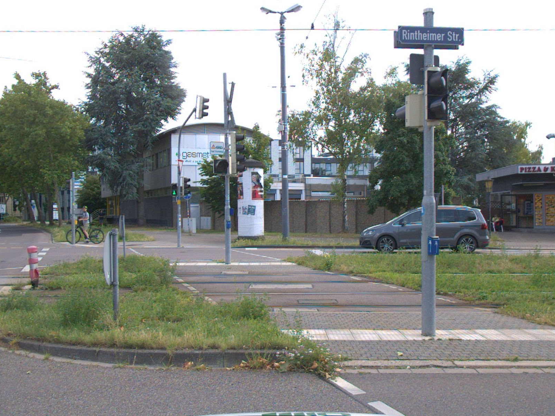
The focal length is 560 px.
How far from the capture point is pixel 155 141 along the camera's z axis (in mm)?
57151

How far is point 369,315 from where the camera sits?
25.6 feet

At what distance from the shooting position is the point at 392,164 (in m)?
31.7

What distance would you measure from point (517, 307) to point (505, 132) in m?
53.4

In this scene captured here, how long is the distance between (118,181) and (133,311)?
47.4m

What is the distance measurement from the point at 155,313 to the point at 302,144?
2712 centimetres

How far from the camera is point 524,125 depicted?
69.6 m

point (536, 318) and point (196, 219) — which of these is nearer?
point (536, 318)

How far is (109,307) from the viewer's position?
6.81 m

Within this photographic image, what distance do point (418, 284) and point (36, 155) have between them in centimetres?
4439

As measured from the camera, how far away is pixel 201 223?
49789mm

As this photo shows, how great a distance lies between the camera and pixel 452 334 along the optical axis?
6.58 m

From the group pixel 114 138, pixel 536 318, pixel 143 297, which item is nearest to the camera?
pixel 536 318

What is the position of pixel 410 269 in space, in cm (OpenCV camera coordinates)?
(330, 145, 1393)

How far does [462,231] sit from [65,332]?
1712cm

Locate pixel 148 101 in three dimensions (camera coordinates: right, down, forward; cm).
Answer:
(-1136, -897, 4923)

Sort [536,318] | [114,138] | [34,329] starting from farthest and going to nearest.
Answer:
[114,138] > [536,318] > [34,329]

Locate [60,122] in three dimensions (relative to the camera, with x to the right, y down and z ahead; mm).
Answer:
(-17949, -6721, 46196)

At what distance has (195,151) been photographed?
173ft

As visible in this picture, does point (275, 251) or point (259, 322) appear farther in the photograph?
point (275, 251)

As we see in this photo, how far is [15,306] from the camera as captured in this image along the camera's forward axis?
26.5 feet

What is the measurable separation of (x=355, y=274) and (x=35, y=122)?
126 feet

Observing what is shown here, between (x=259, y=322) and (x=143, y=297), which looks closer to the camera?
(x=259, y=322)
